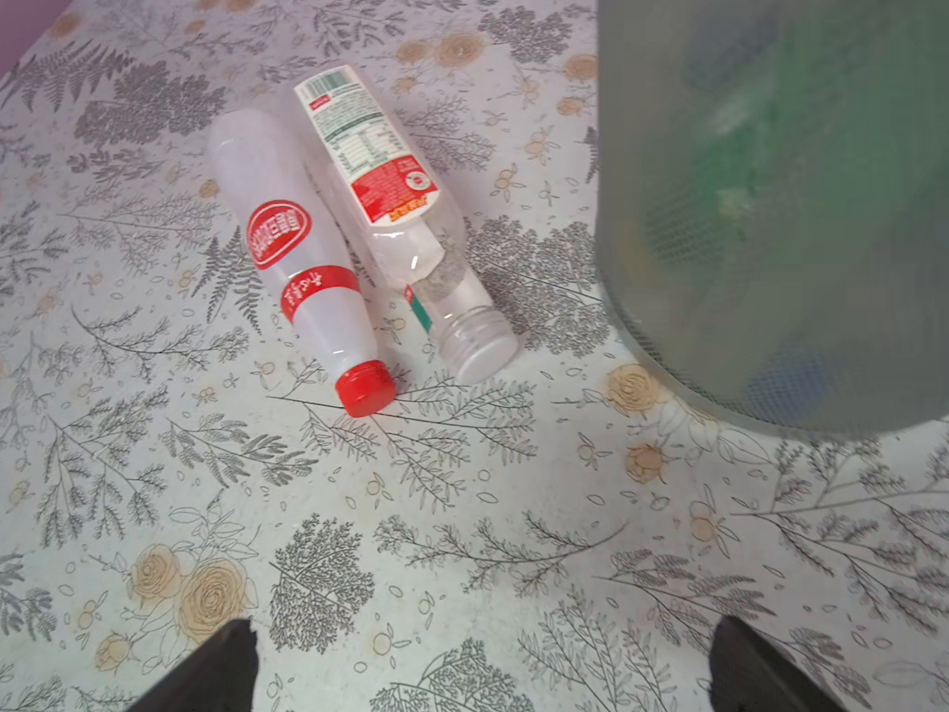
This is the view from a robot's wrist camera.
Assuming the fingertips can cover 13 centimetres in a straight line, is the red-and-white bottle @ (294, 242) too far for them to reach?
yes
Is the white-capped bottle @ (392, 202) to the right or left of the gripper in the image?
left
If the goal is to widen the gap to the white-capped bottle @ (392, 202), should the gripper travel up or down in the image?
down
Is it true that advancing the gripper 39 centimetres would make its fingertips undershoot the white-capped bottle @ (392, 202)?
no
